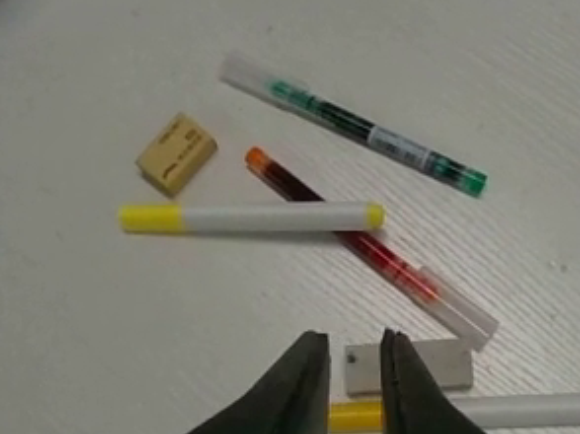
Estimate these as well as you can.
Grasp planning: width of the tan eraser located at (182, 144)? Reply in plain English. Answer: The estimated width of the tan eraser located at (182, 144) is 0.034 metres.
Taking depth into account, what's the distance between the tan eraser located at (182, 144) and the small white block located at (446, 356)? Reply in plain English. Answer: The segment joining the tan eraser located at (182, 144) and the small white block located at (446, 356) has a length of 0.157 metres.
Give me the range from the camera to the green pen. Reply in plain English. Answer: The image puts the green pen at a depth of 0.379 metres.
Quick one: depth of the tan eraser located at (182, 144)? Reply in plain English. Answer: The distance between the camera and the tan eraser located at (182, 144) comes out to 0.362 metres.
